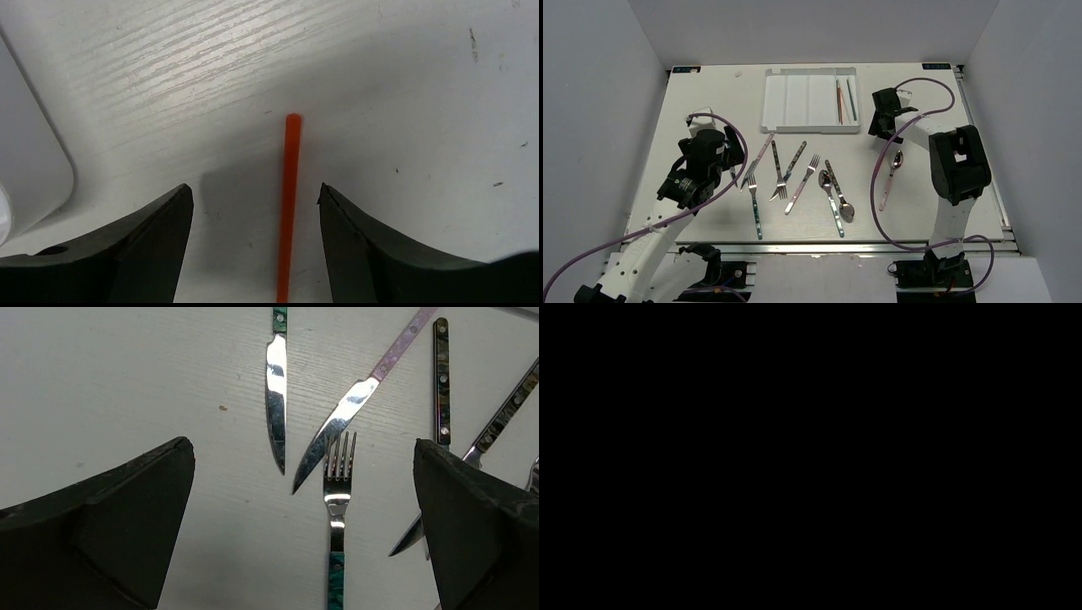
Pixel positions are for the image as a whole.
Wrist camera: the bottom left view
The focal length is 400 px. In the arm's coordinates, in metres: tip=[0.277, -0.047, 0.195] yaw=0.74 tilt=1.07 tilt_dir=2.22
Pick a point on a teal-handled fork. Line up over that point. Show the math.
Teal-handled fork: at (337, 550)
Where the gripper would land: (276, 461)
Offset right in the image ≈ 0.050 m
Offset up in the image ≈ -0.073 m
Image right, in the arm's axes = (cos(yaw), sin(yaw)) = (cos(0.74), sin(0.74)) = (0.738, 0.674)
Image up, in the arm's axes = (-sin(yaw), cos(yaw)) = (-0.674, 0.738)
Move = offset right · image right + offset up · image up = 0.050 · (0.738, 0.674) + (-0.073) · (-0.674, 0.738) = (0.086, -0.020) m
New position = tip + move = (0.277, -0.047) + (0.086, -0.020) = (0.363, -0.067) m
Length of the move = √(0.086² + (-0.020)²) = 0.088 m
Lined up to begin with (within 0.02 m)? 0.088 ≥ 0.02, so no
